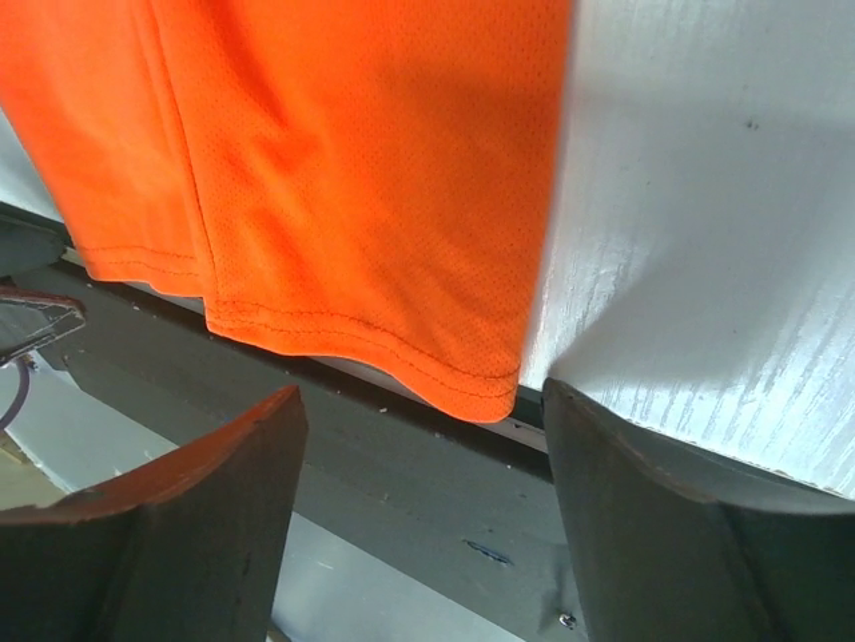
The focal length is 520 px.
If the gripper were to line up with the orange cloth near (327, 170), would it shift left or right?
left
How far forward until the jaws are level with the orange cloth? In inches, please.
1.5
